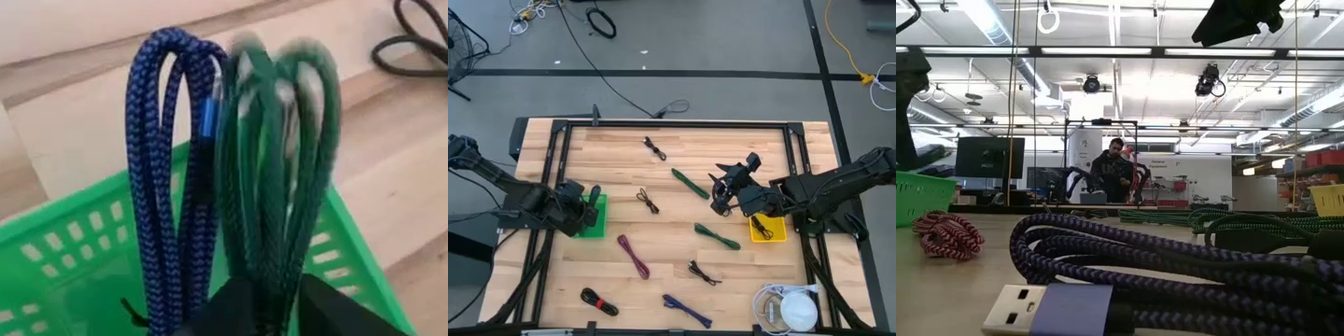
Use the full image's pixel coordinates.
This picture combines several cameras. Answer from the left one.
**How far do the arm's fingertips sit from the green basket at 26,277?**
About 9.0 centimetres.

